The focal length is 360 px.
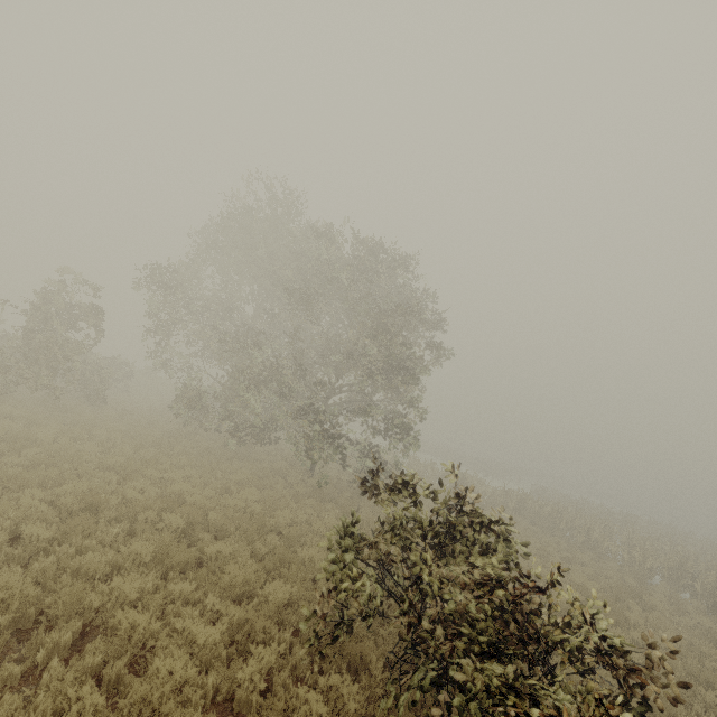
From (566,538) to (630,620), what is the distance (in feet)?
34.9

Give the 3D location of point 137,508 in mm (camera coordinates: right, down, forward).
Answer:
(-5449, 3683, 8828)

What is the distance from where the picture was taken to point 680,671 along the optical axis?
28.3 ft

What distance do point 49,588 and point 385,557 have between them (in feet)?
19.1

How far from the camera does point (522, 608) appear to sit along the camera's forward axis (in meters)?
4.62

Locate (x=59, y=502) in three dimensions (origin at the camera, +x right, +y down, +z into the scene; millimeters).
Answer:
(-6871, 3313, 8250)

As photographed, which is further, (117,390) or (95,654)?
(117,390)

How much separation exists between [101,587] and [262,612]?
2.61 m

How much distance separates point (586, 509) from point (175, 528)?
33786 millimetres

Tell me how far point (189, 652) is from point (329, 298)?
15314 millimetres

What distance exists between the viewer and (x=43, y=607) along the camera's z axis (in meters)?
5.45

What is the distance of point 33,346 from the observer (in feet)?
52.9

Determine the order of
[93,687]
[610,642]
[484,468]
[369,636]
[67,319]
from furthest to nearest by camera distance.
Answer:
[484,468]
[67,319]
[369,636]
[93,687]
[610,642]

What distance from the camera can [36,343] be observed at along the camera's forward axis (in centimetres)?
1588

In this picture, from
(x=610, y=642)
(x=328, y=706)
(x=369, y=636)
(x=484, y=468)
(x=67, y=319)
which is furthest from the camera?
(x=484, y=468)

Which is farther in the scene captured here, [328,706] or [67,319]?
[67,319]

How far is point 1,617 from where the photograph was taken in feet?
16.7

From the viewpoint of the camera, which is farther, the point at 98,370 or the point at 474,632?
the point at 98,370

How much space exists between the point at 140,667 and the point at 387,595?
3.65 m

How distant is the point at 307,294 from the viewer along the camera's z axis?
53.2 feet

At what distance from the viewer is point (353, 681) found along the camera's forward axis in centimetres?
584

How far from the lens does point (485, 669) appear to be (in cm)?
397
